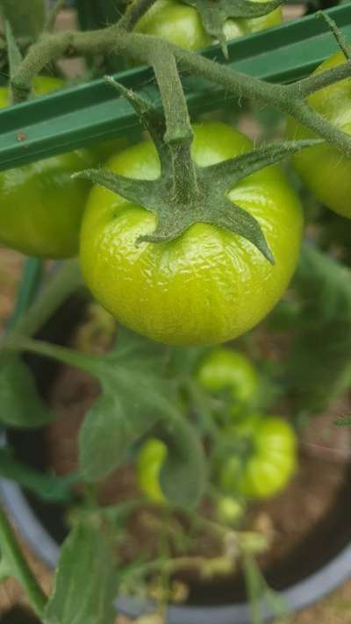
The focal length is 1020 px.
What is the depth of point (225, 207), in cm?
28.0
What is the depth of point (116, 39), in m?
0.292
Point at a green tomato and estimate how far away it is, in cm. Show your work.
Pixel: (194, 261)
Edge pixels: (85, 278), (301, 222)
Apparent size = √((301 - 85)² + (278 - 222)²) = 223 px
True size ≈ 6.3 cm
Distance from the camera = focal length · true size / apparent size = 1020 · 6.3 / 223 = 28.8 cm
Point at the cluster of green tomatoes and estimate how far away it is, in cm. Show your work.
Pixel: (235, 442)
Edge pixels: (219, 518), (244, 355)
Apparent size = √((244 - 219)² + (518 - 355)²) = 165 px
True size ≈ 8.7 cm
Distance from the camera = focal length · true size / apparent size = 1020 · 8.7 / 165 = 53.8 cm
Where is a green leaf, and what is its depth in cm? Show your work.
Pixel: (133, 412)
Edge pixels: (42, 341), (196, 501)
Apparent size = √((196 - 42)² + (501 - 341)²) = 222 px
True size ≈ 8.7 cm
Distance from the camera = focal length · true size / apparent size = 1020 · 8.7 / 222 = 40.0 cm
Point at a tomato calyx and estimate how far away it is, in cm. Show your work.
Pixel: (187, 178)
Edge pixels: (108, 80), (273, 257)
Apparent size = √((273 - 108)² + (257 - 80)²) = 242 px
True size ≈ 6.6 cm
Distance from the camera = focal length · true size / apparent size = 1020 · 6.6 / 242 = 27.8 cm
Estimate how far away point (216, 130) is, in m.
0.300
